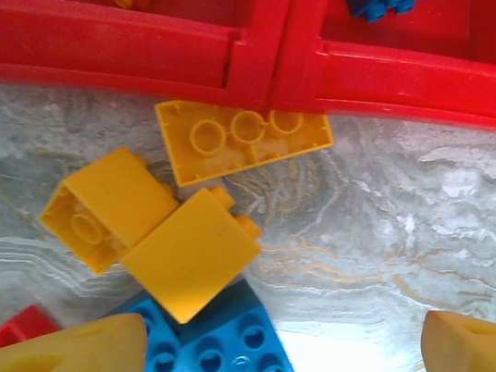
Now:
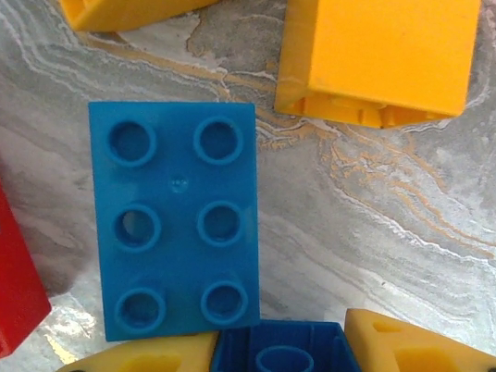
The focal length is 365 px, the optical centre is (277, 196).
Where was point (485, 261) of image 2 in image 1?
[378, 285]
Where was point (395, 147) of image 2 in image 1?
[294, 247]
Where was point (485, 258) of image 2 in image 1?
[378, 283]
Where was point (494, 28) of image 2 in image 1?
[327, 153]
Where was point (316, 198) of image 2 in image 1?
[260, 295]
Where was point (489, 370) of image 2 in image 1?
on the gripper
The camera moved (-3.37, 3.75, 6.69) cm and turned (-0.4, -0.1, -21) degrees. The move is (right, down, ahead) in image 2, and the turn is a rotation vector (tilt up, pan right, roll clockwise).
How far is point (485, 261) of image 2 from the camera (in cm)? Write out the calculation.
Same point in image 1: (378, 285)
Lens distortion: small
Without the rotation = (378, 285) rotated by (0.4, 0.1, 21) degrees = (340, 313)
Disparity in x = 340 - 485 = -145 px
Pixels from centre = 340 - 277 = 63 px
Depth = (focal length * move right - pixels from centre * move ahead) / disparity = (365 * (-3.37) - 63 * 6.69) / (-145) = (-1230.05 - 421.47) / (-145) = -1651.52 / (-145) = 11.4 cm
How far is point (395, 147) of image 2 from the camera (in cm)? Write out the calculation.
Same point in image 1: (294, 247)
Lens distortion: small
Without the rotation = (294, 247) rotated by (0.4, 0.1, 21) degrees = (276, 247)
Disparity in x = 276 - 395 = -119 px
Pixels from centre = 276 - 277 = -1 px
Depth = (focal length * move right - pixels from centre * move ahead) / disparity = (365 * (-3.37) - (-1) * 6.69) / (-119) = (-1230.05 - (-6.69)) / (-119) = -1223.36 / (-119) = 10.3 cm
